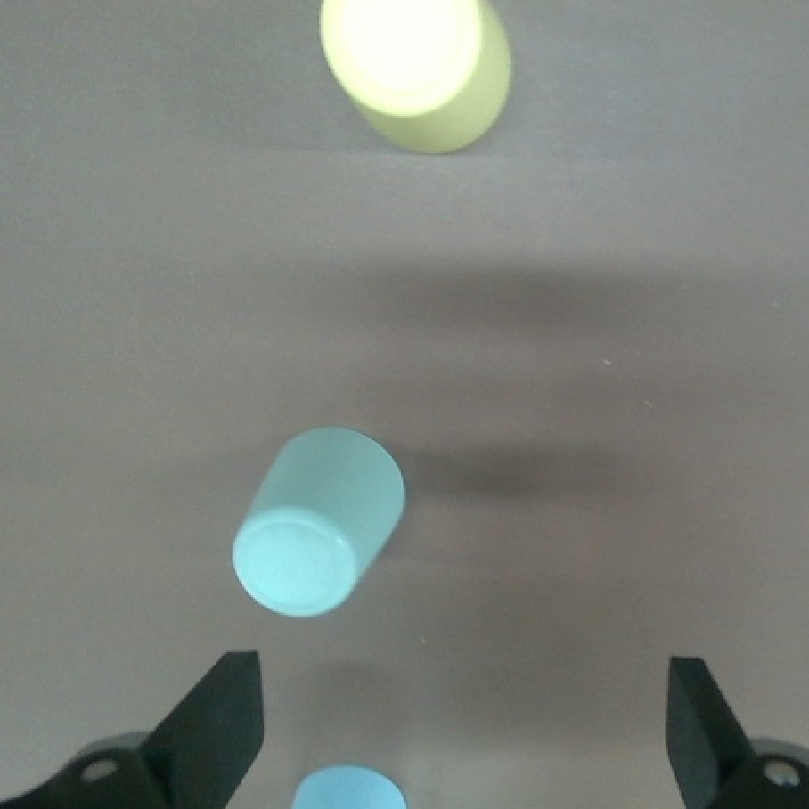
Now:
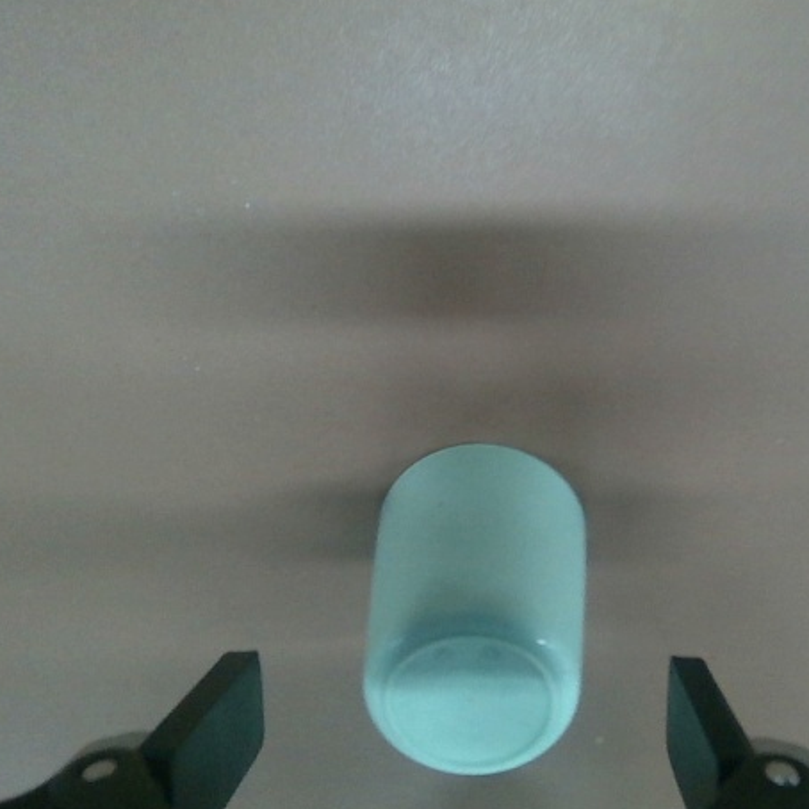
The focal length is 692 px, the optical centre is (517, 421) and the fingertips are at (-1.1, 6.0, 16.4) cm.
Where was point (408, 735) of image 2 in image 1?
[251, 575]
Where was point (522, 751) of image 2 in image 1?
[323, 599]
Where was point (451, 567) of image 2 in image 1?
[306, 483]
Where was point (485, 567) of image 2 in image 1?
[322, 491]
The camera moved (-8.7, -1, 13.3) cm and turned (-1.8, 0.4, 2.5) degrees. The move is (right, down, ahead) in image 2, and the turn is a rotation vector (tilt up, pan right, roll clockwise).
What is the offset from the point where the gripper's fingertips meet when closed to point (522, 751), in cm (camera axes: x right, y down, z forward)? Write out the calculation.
Match in image 1: (323, 599)
Lens distortion: small
With the camera's turn undone = (323, 599) rotated by (1.8, -0.4, -2.5) degrees = (327, 585)
Shift in x = 327 - 522 = -195 px
Pixels from centre = 327 - 517 = -190 px
Depth = (focal length · move right - pixels from centre · move ahead) / shift = (692 · (-8.7) - (-190) · 13.3) / (-195) = (-6020.4 - (-2527)) / (-195) = -3493.4 / (-195) = 17.9 cm
Right of the camera = (x - centre x) · depth / focal length = (522 - 517) · 17.9 / 692 = 0.1 cm
Down from the camera = (y - centre y) · depth / focal length = (751 - 421) · 17.9 / 692 = 8.5 cm
Offset = (right, down, depth) - fingertips = (0.1, 8.5, 17.9) - (-1.1, 6.0, 16.4) = (1.2, 2.5, 1.5) cm
Would closing now pinch that exact spot? no
